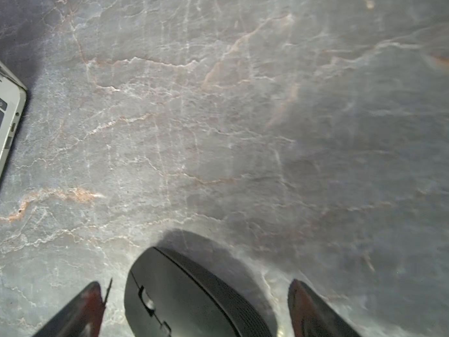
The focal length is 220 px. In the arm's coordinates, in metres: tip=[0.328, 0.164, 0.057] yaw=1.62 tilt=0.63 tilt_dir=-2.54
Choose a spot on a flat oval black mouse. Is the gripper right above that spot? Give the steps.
Flat oval black mouse: pixel (195, 322)
Spot straight below the gripper: (220, 263)
Error right in the image ≈ -0.007 m
Error up in the image ≈ -0.021 m
Image right, in the arm's axes = (cos(yaw), sin(yaw)) = (cos(1.62), sin(1.62)) = (-0.049, 0.999)
Image up, in the arm's axes = (-sin(yaw), cos(yaw)) = (-0.999, -0.049)
Move = error right × image right + error up × image up = -0.007 × (-0.049, 0.999) + (-0.021) × (-0.999, -0.049) = (0.021, -0.006) m
Goal = tip + move = (0.328, 0.164) + (0.021, -0.006) = (0.349, 0.158) m
Length of the move = √(0.021² + (-0.006)²) = 0.022 m
Lined up (within 0.02 m)? 0.022 ≥ 0.02, so no
